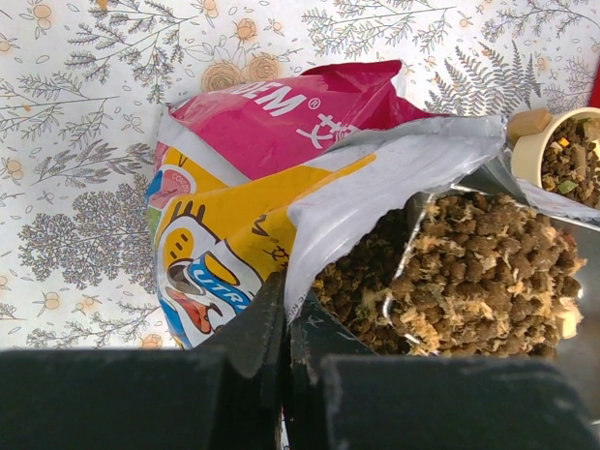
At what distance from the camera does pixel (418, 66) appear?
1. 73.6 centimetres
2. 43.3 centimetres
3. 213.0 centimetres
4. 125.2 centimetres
2.
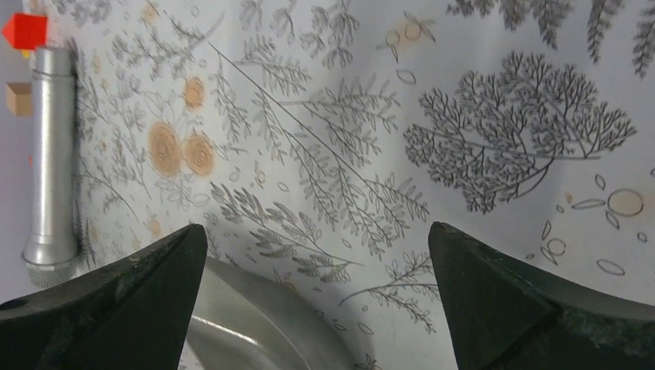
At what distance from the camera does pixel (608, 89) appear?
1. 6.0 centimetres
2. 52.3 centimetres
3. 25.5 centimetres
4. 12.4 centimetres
4.
